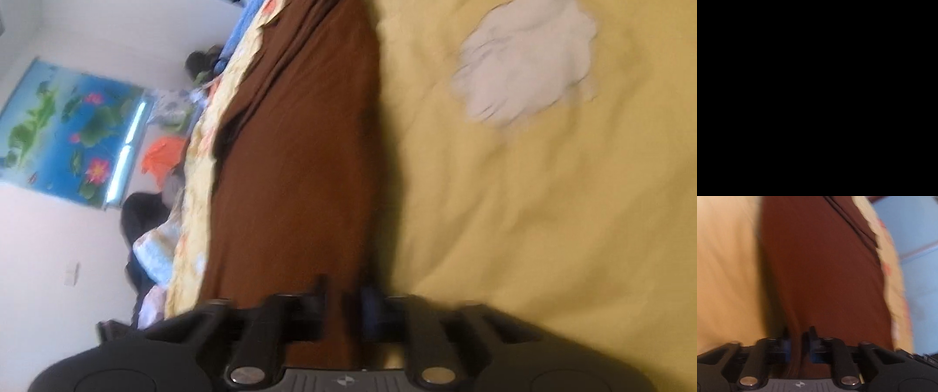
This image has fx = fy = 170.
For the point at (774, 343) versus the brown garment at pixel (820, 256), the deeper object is the brown garment at pixel (820, 256).
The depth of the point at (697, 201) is 10.1 cm.
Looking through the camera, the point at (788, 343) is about 10.5 cm away.
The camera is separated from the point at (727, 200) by 12.9 cm.
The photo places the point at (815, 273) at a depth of 20.4 cm.
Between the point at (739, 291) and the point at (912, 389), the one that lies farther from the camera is the point at (739, 291).
